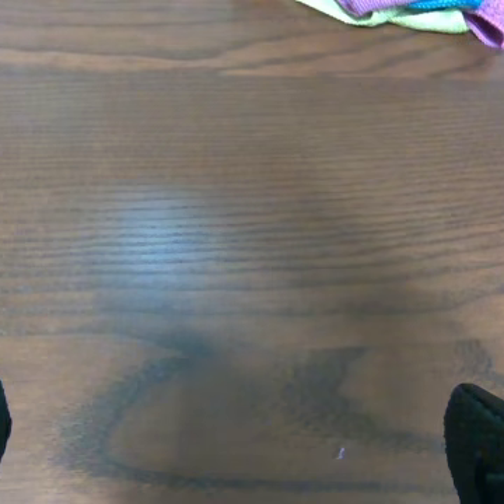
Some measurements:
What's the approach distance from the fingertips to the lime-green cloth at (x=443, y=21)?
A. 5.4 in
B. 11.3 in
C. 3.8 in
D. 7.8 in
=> B
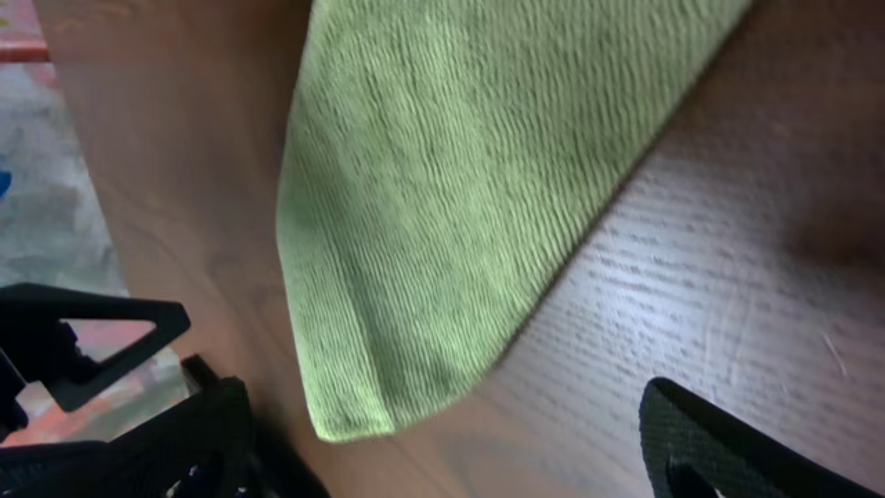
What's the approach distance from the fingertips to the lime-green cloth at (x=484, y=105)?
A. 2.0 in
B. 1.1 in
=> A
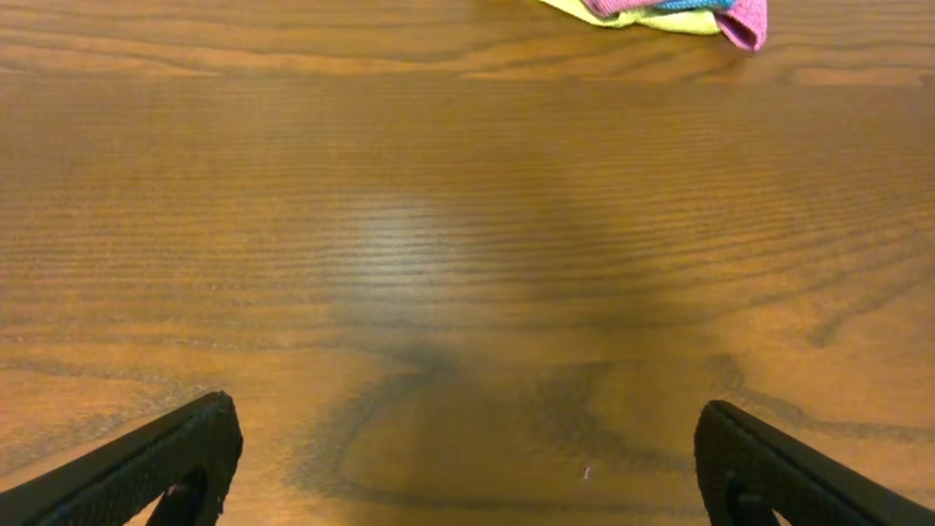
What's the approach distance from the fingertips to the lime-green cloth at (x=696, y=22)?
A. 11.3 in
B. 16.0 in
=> A
